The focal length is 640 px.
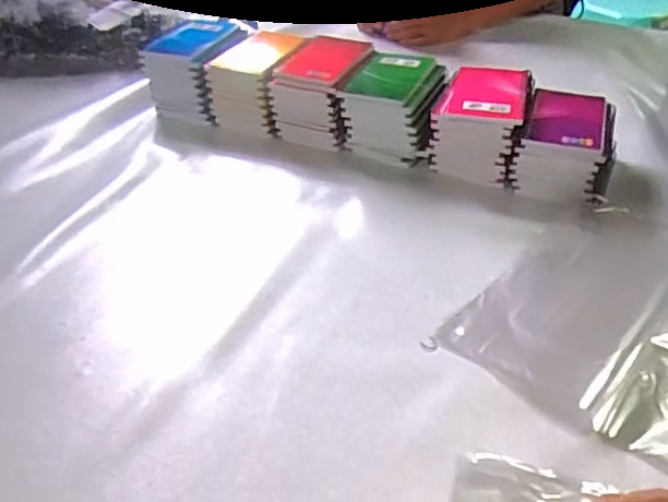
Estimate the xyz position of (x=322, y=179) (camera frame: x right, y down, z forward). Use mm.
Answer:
(-13, -84, 745)

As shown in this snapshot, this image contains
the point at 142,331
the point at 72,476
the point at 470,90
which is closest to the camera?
the point at 72,476

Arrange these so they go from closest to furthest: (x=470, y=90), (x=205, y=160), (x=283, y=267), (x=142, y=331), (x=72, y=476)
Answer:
(x=72, y=476) → (x=142, y=331) → (x=283, y=267) → (x=470, y=90) → (x=205, y=160)

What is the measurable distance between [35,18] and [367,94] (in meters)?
0.544

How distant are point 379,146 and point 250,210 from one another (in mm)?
168

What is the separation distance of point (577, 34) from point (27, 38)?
850 millimetres

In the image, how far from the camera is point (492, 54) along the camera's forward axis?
1017 mm

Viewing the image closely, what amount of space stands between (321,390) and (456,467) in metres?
0.119

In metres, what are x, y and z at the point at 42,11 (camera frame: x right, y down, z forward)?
(-0.430, -0.353, 0.937)

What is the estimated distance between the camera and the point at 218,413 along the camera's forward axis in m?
0.481

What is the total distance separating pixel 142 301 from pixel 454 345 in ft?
0.922

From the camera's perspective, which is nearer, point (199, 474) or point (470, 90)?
point (199, 474)

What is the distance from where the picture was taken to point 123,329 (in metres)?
0.547

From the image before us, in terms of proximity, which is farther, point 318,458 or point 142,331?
point 142,331

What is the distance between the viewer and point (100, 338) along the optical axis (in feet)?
1.770

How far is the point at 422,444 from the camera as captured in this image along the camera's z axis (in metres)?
0.457

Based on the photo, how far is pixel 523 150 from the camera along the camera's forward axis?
0.669 metres

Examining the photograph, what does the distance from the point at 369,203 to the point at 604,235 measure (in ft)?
0.798

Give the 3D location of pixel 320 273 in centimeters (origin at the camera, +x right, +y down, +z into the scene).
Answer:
(-1.3, 2.2, 61.3)

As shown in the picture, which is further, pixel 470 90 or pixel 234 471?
pixel 470 90

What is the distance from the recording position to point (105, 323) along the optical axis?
0.552 m

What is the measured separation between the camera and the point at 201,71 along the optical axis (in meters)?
0.813

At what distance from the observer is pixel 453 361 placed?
0.519 meters
